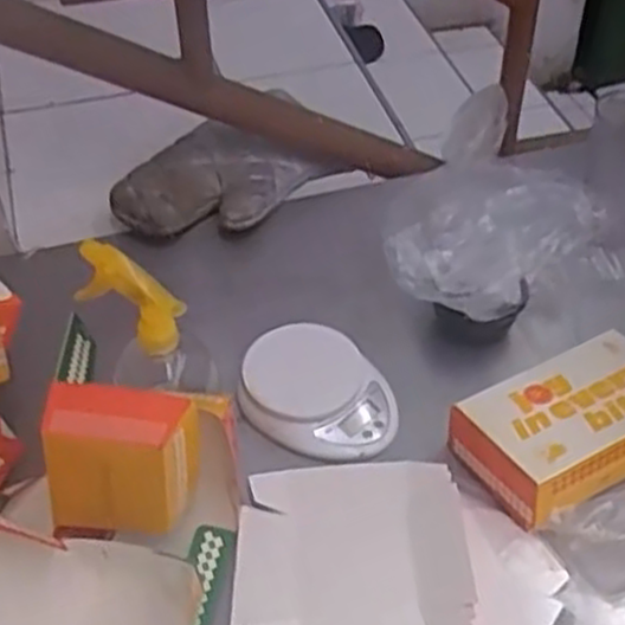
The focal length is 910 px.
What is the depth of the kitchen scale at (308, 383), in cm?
81.2
